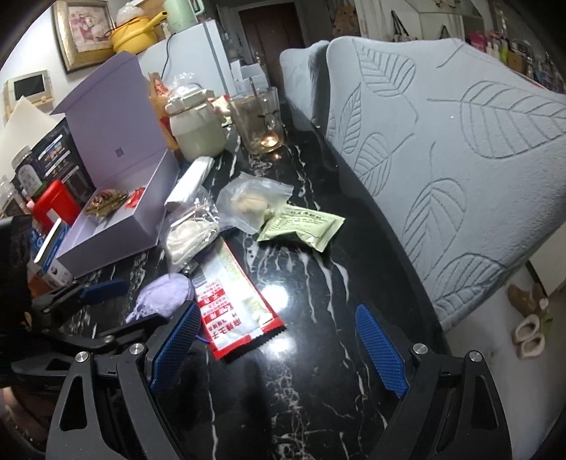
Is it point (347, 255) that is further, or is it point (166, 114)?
point (166, 114)

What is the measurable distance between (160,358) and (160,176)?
12.94 inches

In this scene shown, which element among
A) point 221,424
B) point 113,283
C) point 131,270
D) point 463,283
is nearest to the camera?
point 221,424

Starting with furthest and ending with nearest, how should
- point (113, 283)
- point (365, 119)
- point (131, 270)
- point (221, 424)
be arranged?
point (365, 119)
point (131, 270)
point (113, 283)
point (221, 424)

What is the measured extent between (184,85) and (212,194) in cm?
24.5

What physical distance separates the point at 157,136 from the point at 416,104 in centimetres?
44.3

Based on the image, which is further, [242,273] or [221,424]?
[242,273]

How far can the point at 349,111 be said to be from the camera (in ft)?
1.033

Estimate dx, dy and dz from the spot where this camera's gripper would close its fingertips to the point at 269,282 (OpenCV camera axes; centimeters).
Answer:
(-0.9, 0.0, 6.2)

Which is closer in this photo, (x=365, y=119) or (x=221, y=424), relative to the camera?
(x=221, y=424)

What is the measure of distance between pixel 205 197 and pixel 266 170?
0.358ft

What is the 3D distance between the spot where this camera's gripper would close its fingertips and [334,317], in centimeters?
5.6

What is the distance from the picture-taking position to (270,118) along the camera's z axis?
1.028 ft

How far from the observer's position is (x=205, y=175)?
339 millimetres

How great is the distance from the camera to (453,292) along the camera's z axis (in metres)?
0.152

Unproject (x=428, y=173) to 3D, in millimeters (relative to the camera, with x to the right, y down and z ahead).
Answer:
(165, -75, 189)

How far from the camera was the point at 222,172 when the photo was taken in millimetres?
351

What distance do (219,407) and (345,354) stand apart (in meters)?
0.104

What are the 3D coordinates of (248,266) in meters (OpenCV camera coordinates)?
(-0.029, 0.024, 0.209)

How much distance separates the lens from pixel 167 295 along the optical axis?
0.533 ft

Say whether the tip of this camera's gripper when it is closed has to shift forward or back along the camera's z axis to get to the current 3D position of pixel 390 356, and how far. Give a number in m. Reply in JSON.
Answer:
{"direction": "back", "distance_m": 0.059}

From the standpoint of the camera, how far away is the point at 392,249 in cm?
18.7

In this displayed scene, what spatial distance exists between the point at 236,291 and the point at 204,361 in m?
0.068

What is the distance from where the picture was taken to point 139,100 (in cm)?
29.1

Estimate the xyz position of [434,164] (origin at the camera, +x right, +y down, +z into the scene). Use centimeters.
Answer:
(16.7, -8.2, 17.9)

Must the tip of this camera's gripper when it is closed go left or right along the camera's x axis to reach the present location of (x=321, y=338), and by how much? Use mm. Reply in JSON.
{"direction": "right", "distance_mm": 31}

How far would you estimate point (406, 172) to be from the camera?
0.225 meters
